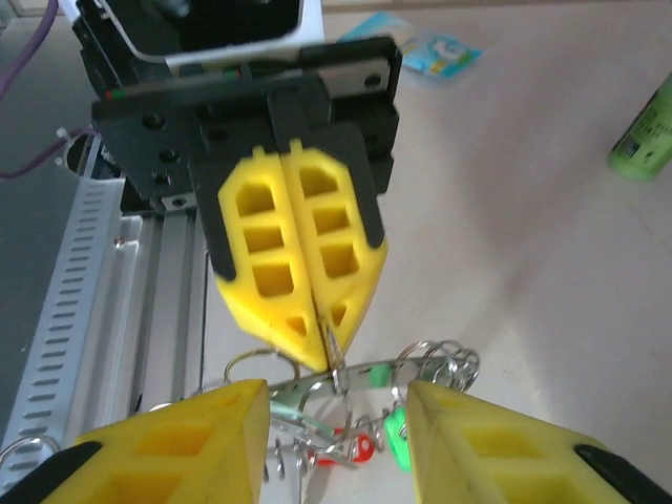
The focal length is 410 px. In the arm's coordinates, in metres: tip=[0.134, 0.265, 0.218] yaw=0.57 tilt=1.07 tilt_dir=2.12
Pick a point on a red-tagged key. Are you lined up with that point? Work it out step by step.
Red-tagged key: at (364, 446)
Going straight down, the gripper lands at: (327, 485)
Error right in the picture: about 0.025 m
Error up in the picture: about 0.023 m
Picture right, in the arm's axes = (cos(yaw), sin(yaw)) = (cos(0.57), sin(0.57)) = (0.842, 0.540)
Picture up, in the arm's axes = (-sin(yaw), cos(yaw)) = (-0.540, 0.842)
Move = error right * picture right + error up * picture up = 0.025 * (0.842, 0.540) + 0.023 * (-0.540, 0.842) = (0.009, 0.033) m
Target = tip + move = (0.134, 0.265) + (0.009, 0.033) = (0.143, 0.298) m
Length of the move = sqrt(0.009^2 + 0.033^2) = 0.034 m
Lined up (within 0.02 m)? 0.034 >= 0.02, so no
